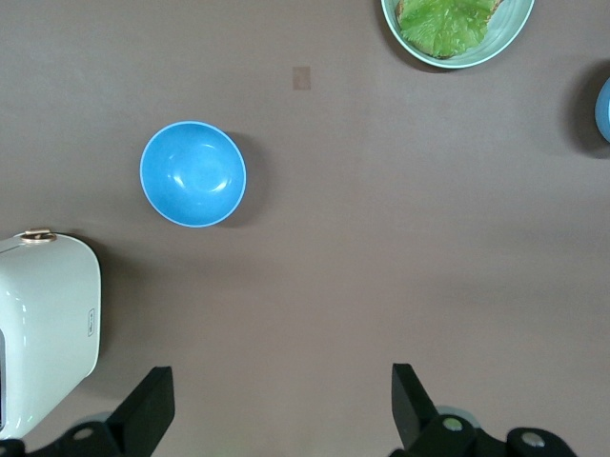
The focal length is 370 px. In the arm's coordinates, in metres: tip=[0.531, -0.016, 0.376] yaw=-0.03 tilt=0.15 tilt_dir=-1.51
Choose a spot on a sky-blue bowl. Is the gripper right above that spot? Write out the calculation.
Sky-blue bowl: pixel (192, 164)
Spot straight below the gripper: (297, 214)
Error right in the picture ≈ -0.143 m
Error up in the picture ≈ 0.075 m
Picture right, in the arm's axes = (cos(yaw), sin(yaw)) = (cos(-0.03), sin(-0.03)) = (1.000, -0.030)
Picture up, in the arm's axes = (-sin(yaw), cos(yaw)) = (0.030, 1.000)
Move = error right · picture right + error up · picture up = -0.143 · (1.000, -0.030) + 0.075 · (0.030, 1.000) = (-0.141, 0.079) m
Target = tip + move = (0.531, -0.016) + (-0.141, 0.079) = (0.390, 0.063) m
Distance to move = √((-0.141)² + 0.079²) = 0.162 m
Lined up (within 0.02 m)? 0.162 ≥ 0.02, so no
